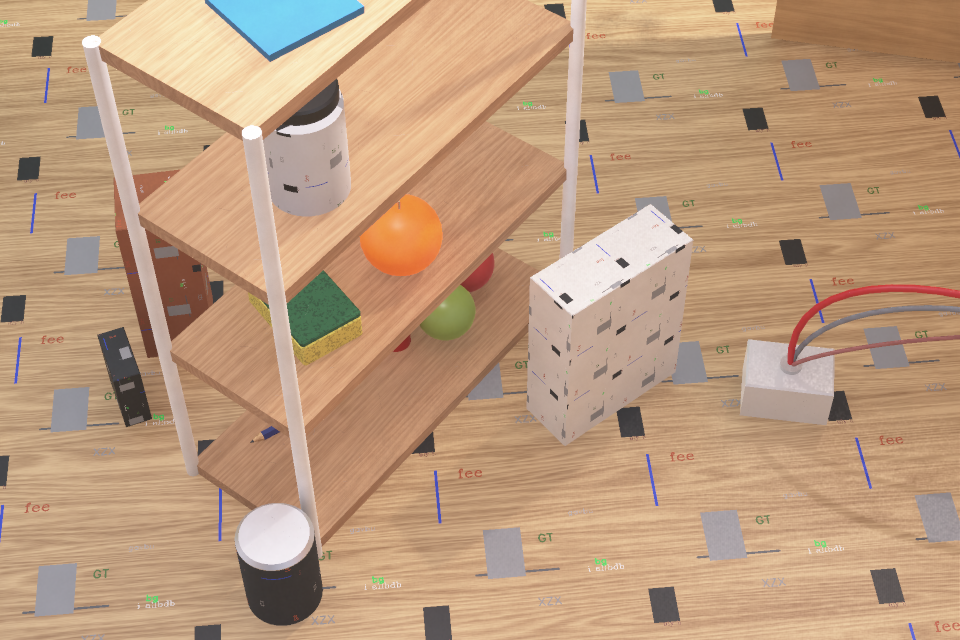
the depth at the box at (124, 376)? Tell me briefly.
Seen from the camera, the box at (124, 376) lies at a depth of 5.7 ft.
the depth at point (425, 25)? Tell me briefly.
Seen from the camera, point (425, 25) lies at a depth of 5.2 ft.
the depth at the can at (279, 563)? Tell me briefly.
Seen from the camera, the can at (279, 563) lies at a depth of 5.1 ft.
